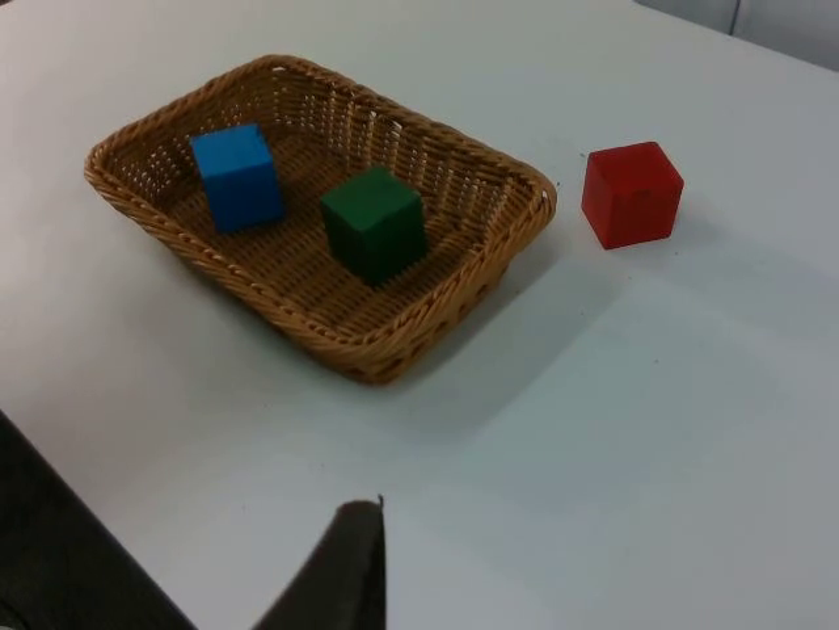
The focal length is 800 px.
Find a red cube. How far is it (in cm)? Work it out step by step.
Pixel: (632, 193)
Edge pixels: (583, 204), (683, 185)
Apparent size = sqrt((683 - 583)^2 + (204 - 185)^2) = 102 px
Real size ≈ 7.2 cm
Distance from the camera = focal length * real size / apparent size = 800 * 7.2 / 102 = 56.5 cm
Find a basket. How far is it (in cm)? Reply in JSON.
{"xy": [395, 355], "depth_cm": 46.0}
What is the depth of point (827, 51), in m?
0.723
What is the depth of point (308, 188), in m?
0.607
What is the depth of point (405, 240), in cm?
52.4
